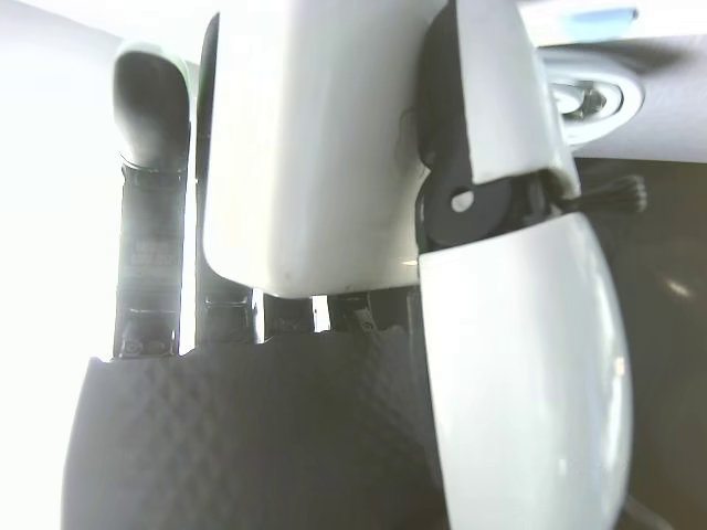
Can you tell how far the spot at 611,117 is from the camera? 196 millimeters
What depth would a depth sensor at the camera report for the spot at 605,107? 194 millimeters
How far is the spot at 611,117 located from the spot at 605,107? 7 millimeters
